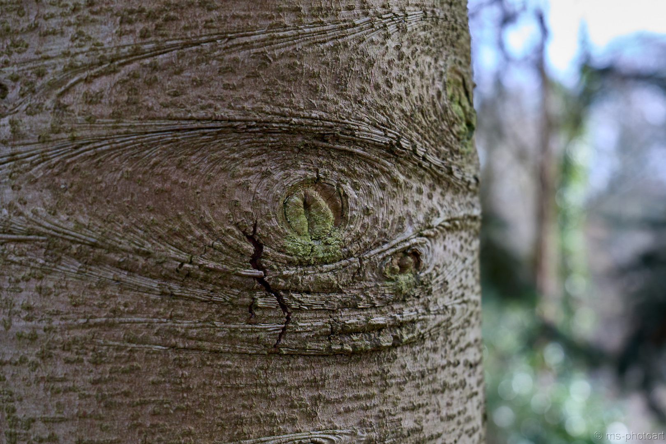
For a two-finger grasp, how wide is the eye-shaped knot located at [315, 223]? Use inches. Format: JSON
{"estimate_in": 1.4}
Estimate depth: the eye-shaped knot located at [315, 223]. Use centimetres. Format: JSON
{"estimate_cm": 40.5}
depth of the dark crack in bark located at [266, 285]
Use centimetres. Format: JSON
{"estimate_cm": 39.2}
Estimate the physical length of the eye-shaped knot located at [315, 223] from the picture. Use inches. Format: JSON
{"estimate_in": 2.1}
